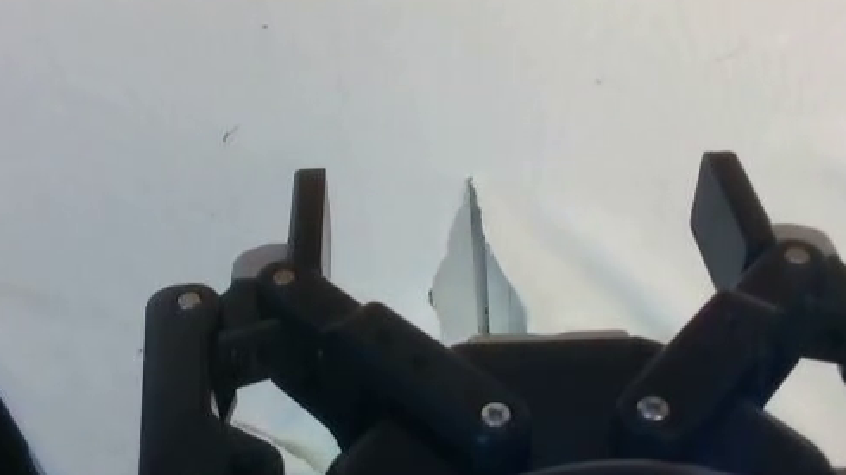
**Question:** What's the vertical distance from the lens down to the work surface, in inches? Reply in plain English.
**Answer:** The camera is at 21.1 in.

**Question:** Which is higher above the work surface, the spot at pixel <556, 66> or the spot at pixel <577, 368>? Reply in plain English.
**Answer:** It's the spot at pixel <577, 368>.

